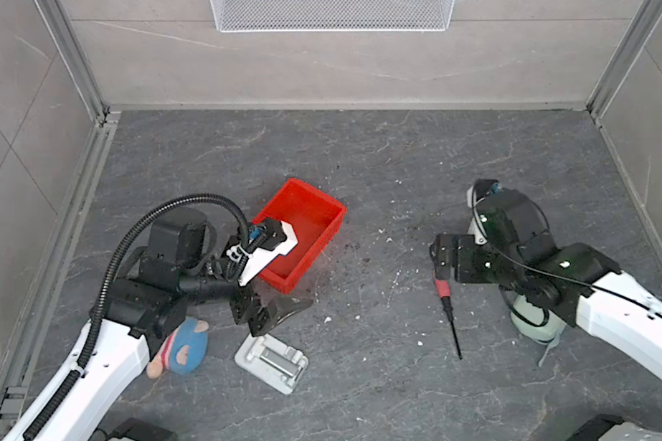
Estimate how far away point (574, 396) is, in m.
0.831
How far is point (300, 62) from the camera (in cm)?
117.3
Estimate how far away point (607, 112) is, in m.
1.262
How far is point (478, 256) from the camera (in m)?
0.731
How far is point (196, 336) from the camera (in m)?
0.832
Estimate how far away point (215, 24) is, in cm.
95.3
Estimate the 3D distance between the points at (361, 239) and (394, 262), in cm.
7.8
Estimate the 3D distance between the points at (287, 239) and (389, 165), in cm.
52.7
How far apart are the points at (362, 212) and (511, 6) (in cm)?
52.2
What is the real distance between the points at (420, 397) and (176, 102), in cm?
84.5
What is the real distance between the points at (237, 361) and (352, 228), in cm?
32.7
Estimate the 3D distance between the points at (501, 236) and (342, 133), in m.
0.594
